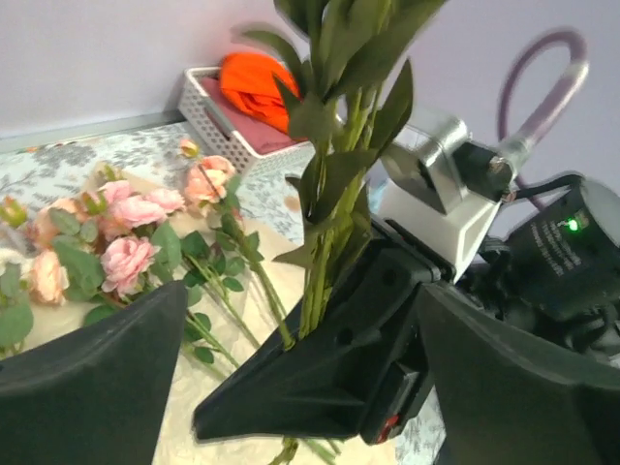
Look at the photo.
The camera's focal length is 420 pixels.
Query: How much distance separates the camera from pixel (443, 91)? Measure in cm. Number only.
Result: 86.4
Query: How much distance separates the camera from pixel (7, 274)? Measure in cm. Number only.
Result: 41.6
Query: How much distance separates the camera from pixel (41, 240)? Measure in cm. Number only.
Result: 46.1
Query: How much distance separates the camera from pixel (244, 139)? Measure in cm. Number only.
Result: 69.0
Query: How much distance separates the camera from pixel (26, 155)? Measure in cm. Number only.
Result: 56.1
